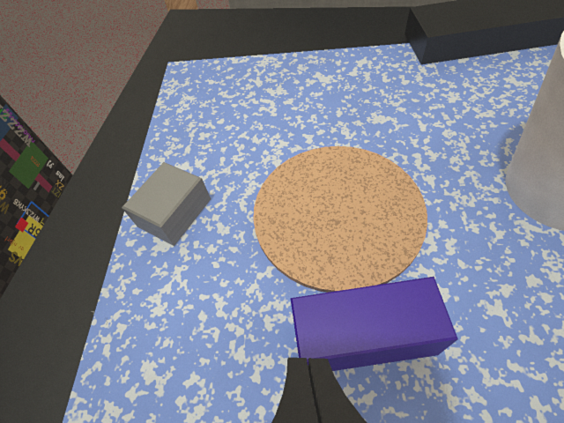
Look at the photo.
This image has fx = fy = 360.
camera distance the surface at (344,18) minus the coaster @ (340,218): 4.8in
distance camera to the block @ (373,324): 5.7in
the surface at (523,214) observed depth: 7.8in
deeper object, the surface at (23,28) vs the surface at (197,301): the surface at (23,28)
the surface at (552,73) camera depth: 5.9in
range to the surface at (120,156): 10.0in
